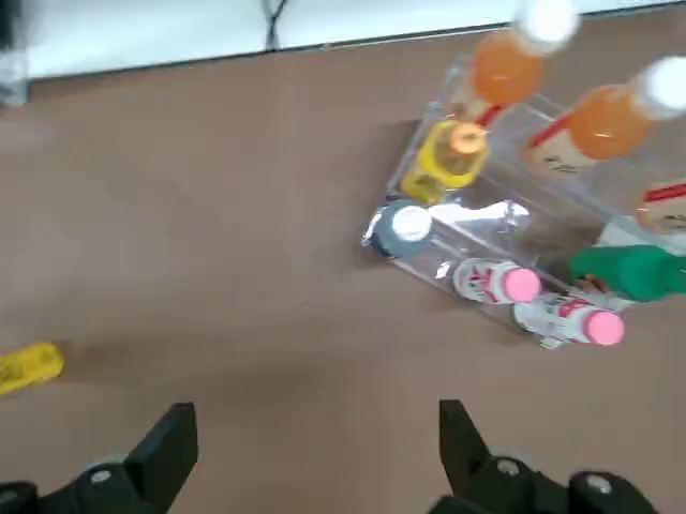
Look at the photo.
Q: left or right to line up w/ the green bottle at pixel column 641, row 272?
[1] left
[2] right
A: [2] right
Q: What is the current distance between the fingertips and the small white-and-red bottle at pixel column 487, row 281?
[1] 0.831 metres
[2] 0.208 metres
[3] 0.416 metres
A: [3] 0.416 metres
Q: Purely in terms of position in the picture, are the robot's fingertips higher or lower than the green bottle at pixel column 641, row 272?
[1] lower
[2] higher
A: [1] lower
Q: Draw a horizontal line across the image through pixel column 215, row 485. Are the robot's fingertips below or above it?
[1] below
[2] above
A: [2] above
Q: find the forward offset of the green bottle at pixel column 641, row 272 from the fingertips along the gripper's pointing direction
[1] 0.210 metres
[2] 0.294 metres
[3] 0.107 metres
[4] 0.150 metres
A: [2] 0.294 metres
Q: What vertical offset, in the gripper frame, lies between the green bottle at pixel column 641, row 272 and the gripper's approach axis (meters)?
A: Up by 0.006 metres
